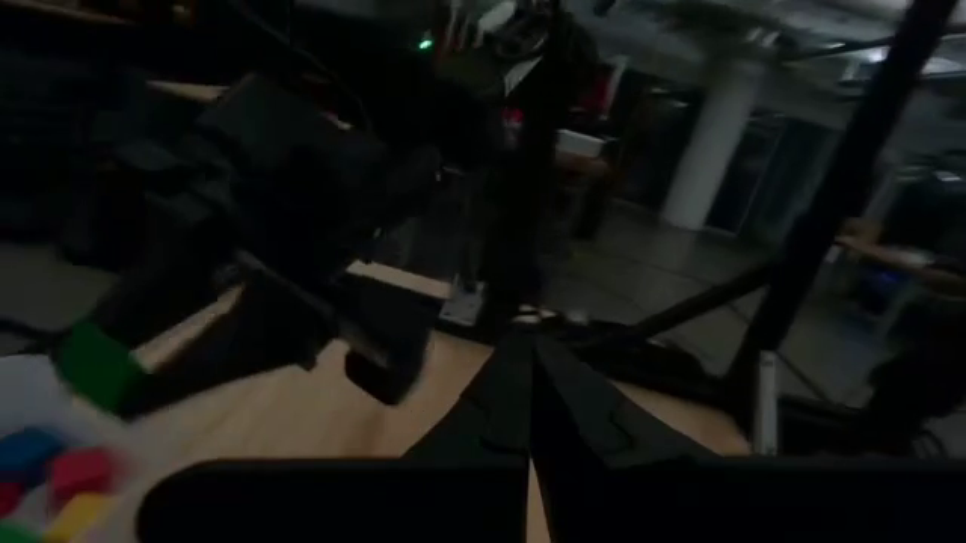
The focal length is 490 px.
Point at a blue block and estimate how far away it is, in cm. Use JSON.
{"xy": [32, 445], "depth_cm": 32.9}
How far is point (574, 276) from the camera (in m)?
3.81
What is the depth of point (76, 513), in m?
0.29
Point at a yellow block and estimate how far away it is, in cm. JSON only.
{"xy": [85, 507], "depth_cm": 29.4}
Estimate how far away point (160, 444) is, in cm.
38.7
